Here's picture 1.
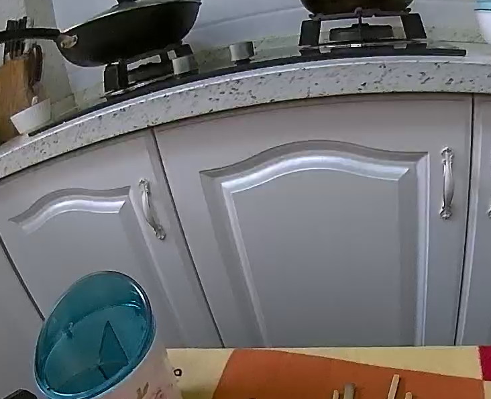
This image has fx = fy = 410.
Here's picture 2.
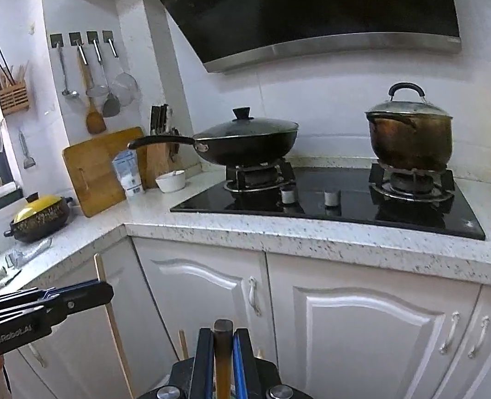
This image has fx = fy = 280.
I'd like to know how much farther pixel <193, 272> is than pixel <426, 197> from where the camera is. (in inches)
5.3
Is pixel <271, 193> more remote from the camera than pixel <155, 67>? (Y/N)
N.
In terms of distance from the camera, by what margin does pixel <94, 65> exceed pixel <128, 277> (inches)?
6.1
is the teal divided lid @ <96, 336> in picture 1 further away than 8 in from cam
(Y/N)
Y.
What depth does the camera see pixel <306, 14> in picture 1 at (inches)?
39.2
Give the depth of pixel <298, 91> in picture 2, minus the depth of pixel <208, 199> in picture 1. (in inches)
13.4
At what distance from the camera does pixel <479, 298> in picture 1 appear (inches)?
23.0
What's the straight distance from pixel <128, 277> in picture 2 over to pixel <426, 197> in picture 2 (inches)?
33.5
